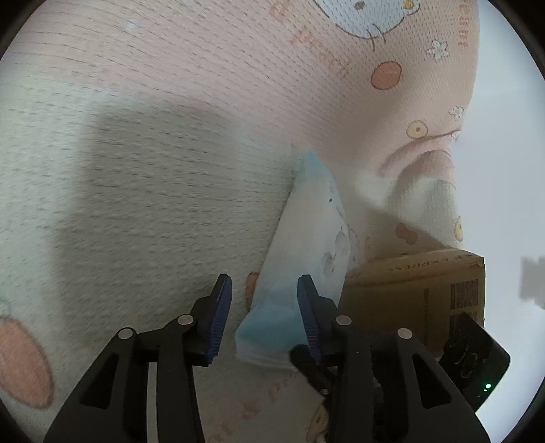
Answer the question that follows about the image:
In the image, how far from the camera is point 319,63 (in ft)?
0.605

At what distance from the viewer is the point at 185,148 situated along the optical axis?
123 millimetres

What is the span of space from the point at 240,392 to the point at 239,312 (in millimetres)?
66

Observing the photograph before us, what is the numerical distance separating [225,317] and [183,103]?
5.57 inches

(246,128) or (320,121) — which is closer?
(246,128)

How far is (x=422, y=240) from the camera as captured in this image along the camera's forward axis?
38.1cm

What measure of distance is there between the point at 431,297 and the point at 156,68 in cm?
31.2

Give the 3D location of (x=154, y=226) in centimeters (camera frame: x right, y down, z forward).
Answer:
(-6.3, 0.0, 10.3)

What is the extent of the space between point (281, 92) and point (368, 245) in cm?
34.8

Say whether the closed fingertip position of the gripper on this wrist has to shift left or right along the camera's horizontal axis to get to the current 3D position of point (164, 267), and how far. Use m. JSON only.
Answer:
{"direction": "left", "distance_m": 0.058}

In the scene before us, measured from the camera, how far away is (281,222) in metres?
0.177

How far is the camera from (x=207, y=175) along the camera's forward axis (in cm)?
13.6

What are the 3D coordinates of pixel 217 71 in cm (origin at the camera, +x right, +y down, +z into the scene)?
(-4.2, -12.8, 13.3)

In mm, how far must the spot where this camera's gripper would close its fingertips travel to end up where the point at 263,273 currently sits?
23

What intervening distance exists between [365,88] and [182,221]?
1.025 ft

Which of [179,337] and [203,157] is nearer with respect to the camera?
[179,337]

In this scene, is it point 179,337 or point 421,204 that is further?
point 421,204

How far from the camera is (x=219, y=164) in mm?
145

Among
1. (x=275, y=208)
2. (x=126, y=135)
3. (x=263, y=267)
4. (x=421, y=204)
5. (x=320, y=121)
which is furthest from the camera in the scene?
(x=421, y=204)

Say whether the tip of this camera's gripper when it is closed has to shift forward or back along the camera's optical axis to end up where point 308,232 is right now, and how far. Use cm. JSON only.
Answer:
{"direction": "forward", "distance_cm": 3.0}

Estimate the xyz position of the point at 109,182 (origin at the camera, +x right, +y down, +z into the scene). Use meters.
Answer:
(-0.084, -0.024, 0.084)

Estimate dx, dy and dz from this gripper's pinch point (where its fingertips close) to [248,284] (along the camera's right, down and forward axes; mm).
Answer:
(-15, 7, 19)

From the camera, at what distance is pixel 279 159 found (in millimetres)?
206

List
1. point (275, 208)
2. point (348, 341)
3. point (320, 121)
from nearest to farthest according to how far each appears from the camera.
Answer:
point (348, 341) → point (275, 208) → point (320, 121)

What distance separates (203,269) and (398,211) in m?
0.460

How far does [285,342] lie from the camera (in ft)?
0.421

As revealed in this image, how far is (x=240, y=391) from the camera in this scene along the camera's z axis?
0.120 meters
